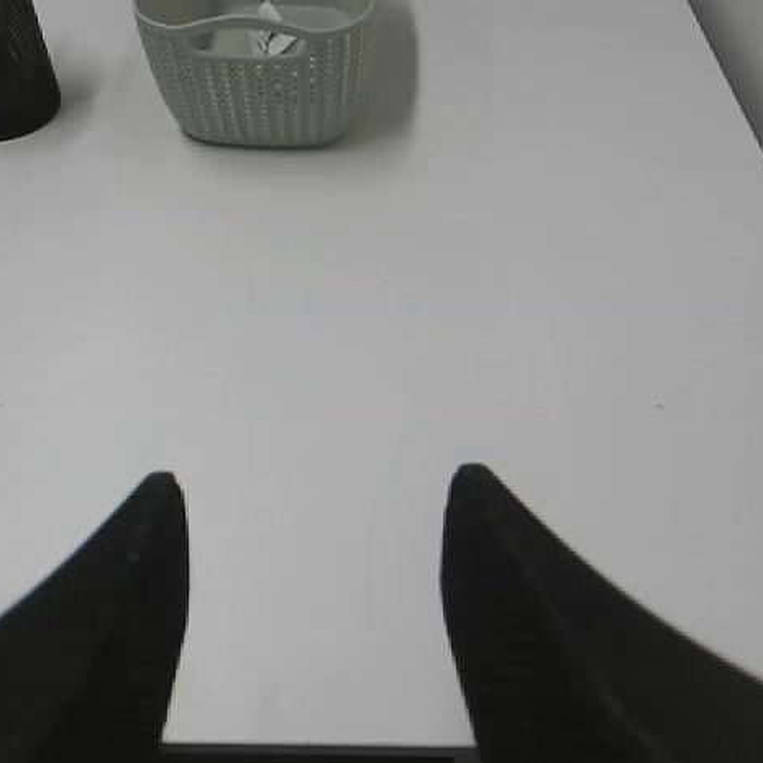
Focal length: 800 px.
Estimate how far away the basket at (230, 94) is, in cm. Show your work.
Real size ≈ 13.3 cm
Edges: (153, 73), (370, 73)
Size in pixels = 370 - 153 = 217 px
Distance from the camera = focal length * real size / size in pixels = 800 * 13.3 / 217 = 49.0 cm
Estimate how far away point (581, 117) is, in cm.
53.8
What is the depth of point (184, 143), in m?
0.534
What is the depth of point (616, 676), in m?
0.069
